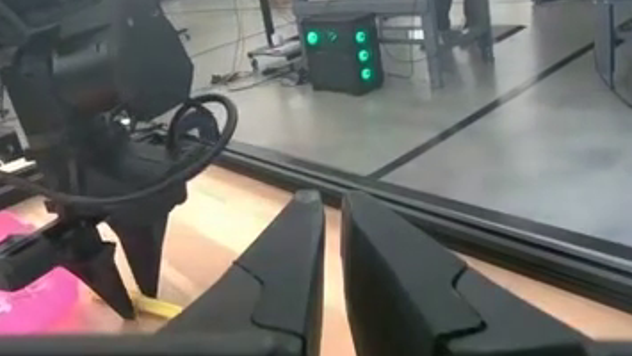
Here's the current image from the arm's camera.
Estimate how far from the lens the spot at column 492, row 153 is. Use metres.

2.65

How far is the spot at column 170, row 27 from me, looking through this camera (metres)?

0.36

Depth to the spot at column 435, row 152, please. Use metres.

2.77

